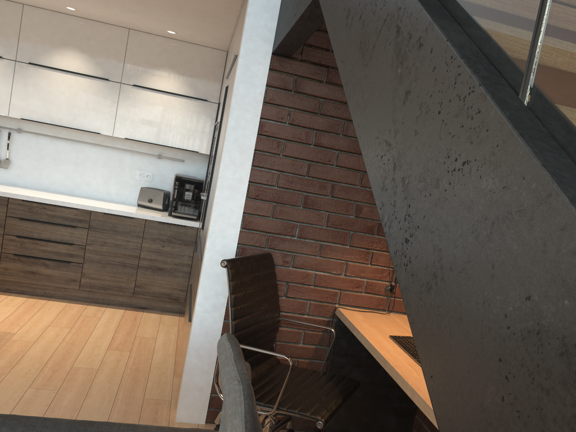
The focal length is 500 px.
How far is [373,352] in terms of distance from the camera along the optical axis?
2178mm

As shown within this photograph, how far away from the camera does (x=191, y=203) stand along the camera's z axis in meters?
4.47

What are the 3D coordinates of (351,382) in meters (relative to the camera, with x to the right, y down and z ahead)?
(0.31, 0.81, 2.44)

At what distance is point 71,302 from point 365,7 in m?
3.96

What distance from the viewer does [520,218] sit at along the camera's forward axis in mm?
450

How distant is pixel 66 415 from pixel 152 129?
263 cm

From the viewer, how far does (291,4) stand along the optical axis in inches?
84.3

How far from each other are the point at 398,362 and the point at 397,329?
1.63 feet

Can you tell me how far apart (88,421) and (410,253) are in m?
1.14

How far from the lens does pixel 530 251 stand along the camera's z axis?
16.9 inches

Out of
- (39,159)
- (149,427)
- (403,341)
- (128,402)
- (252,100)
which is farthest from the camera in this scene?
(39,159)

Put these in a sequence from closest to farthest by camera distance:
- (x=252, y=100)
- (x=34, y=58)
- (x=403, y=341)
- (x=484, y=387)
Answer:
(x=484, y=387) < (x=403, y=341) < (x=252, y=100) < (x=34, y=58)

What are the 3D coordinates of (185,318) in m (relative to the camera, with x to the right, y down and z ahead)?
(-0.79, 0.79, 3.84)

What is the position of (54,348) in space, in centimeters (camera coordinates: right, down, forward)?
(-154, 88, 330)

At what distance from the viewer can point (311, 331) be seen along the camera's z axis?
277 cm

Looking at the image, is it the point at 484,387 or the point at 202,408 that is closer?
the point at 484,387

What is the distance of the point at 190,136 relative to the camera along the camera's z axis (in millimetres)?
4542

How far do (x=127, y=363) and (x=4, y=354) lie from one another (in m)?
0.73

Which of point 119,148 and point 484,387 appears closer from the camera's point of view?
point 484,387

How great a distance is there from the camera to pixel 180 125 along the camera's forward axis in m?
4.51

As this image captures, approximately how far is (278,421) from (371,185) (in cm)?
164

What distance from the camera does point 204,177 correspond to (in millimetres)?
4921

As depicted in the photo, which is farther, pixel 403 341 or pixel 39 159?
pixel 39 159
